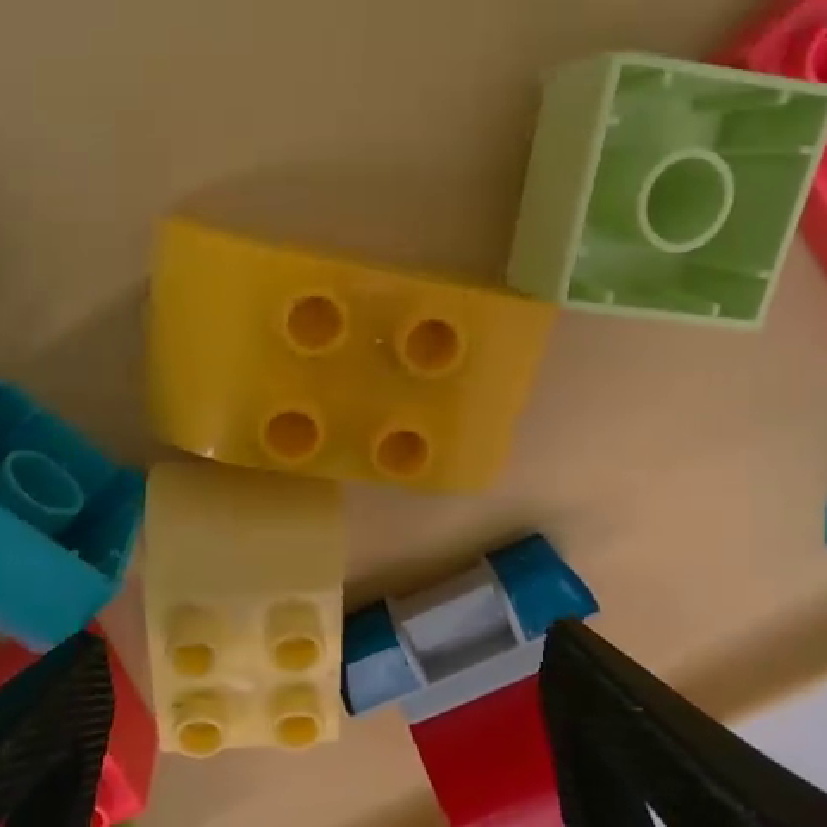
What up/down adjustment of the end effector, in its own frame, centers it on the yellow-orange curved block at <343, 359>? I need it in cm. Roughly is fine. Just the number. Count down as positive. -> -4
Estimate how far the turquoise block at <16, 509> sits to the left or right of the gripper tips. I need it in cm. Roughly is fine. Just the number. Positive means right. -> -4
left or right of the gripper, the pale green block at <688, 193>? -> right
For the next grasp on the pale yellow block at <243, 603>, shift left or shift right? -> left
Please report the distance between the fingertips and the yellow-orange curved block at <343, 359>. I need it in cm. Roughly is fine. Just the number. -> 4
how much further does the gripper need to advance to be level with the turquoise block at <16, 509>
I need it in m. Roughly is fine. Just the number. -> 0.01
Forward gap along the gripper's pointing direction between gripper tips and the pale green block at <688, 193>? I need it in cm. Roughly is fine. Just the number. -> 3
